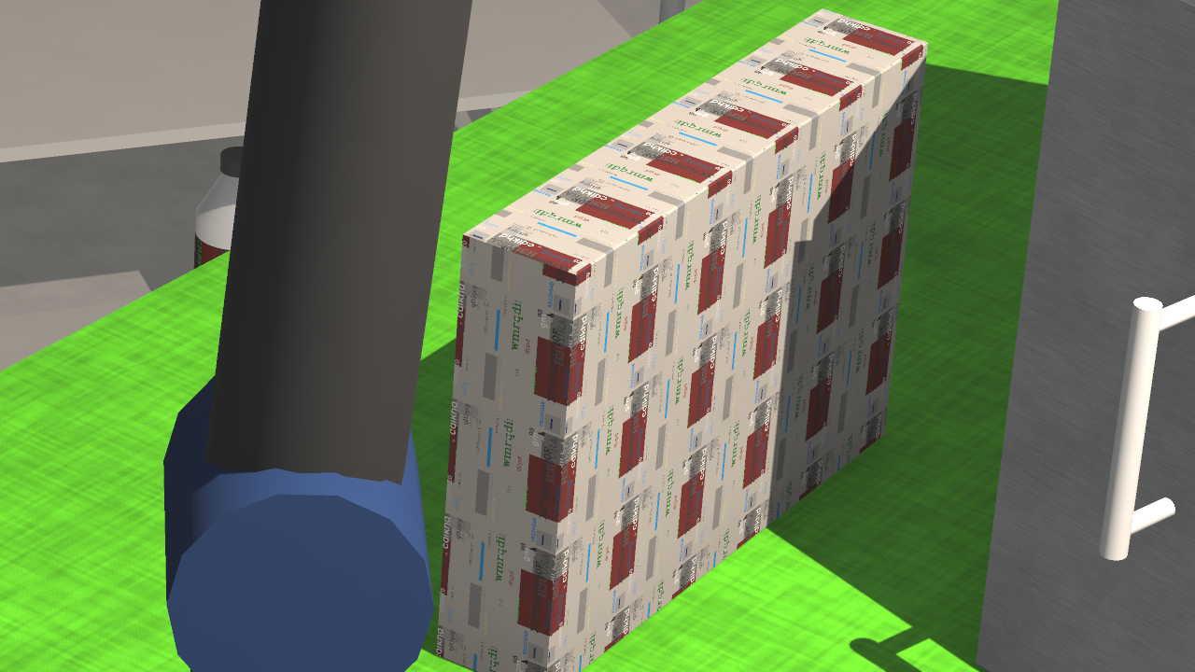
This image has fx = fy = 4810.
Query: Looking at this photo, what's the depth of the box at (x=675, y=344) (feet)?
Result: Roughly 6.3 feet from the viewpoint.
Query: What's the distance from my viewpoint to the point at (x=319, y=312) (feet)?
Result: Roughly 5.4 feet from the viewpoint.
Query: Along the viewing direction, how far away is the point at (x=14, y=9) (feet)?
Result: 12.2 feet.
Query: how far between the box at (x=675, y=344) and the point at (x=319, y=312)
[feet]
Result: About 1.1 feet apart.
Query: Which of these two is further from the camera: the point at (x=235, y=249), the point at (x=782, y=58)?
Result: the point at (x=782, y=58)
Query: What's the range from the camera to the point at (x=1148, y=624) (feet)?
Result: It's roughly 6.2 feet from the lens.
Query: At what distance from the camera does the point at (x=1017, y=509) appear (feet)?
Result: Approximately 6.3 feet.
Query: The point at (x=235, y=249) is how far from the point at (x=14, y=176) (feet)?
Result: That's roughly 8.4 feet.
